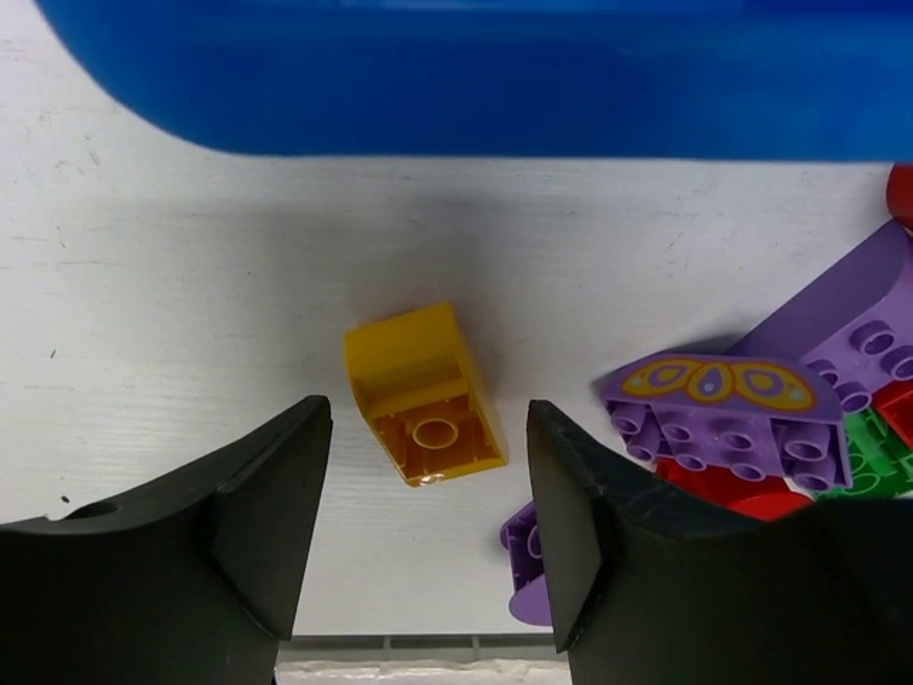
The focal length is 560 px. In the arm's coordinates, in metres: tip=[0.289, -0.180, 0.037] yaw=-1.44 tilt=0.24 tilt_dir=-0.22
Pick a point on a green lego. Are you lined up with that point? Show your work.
Green lego: pixel (879, 455)
Spot straight below the gripper: (425, 407)
Gap right in the picture: about 0.164 m
Gap up in the picture: about -0.050 m
Picture right, in the arm's axes = (cos(yaw), sin(yaw)) = (cos(-1.44), sin(-1.44)) = (0.130, -0.991)
Picture up, in the arm's axes = (-sin(yaw), cos(yaw)) = (0.991, 0.130)
Move = gap right * picture right + gap up * picture up = 0.164 * (0.130, -0.991) + (-0.050) * (0.991, 0.130) = (-0.028, -0.169) m
New position = tip + move = (0.289, -0.180) + (-0.028, -0.169) = (0.261, -0.349) m
Length of the move = sqrt((-0.028)^2 + (-0.169)^2) = 0.171 m
Lined up (within 0.02 m)? 0.171 >= 0.02, so no
